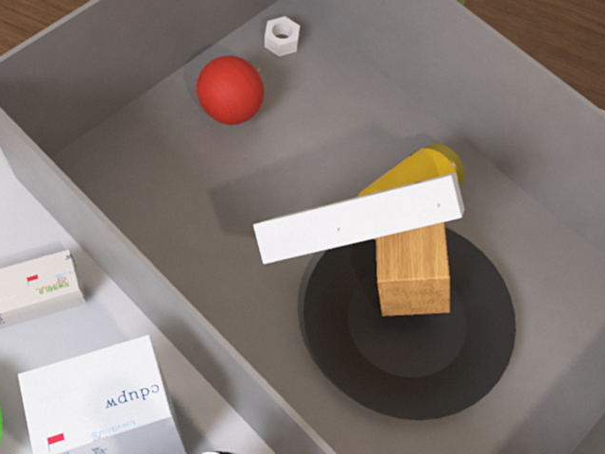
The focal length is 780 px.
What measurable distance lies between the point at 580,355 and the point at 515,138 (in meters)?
0.231

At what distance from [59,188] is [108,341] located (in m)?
0.167

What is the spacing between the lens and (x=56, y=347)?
750mm

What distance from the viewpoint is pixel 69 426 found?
0.555m

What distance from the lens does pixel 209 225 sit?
2.677 ft

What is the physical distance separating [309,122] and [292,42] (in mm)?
103

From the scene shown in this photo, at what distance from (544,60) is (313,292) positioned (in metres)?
1.527

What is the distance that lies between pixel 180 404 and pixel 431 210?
30.2cm

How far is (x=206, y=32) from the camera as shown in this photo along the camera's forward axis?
0.897 meters

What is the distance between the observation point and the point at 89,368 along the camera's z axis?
575mm

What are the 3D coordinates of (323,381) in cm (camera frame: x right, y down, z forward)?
(2.0, 14.9, 74.7)

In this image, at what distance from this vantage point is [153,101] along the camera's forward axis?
883 millimetres

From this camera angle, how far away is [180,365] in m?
0.749

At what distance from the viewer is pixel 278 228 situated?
66.4 centimetres

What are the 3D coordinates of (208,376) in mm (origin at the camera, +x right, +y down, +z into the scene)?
(-87, 139, 723)

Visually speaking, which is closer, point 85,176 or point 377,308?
point 377,308

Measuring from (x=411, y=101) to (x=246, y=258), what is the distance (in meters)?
0.278

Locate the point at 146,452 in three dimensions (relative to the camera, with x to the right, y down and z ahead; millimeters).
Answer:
(-127, 184, 635)

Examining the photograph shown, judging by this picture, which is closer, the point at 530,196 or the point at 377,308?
the point at 377,308

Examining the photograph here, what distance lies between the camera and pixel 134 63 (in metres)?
0.837
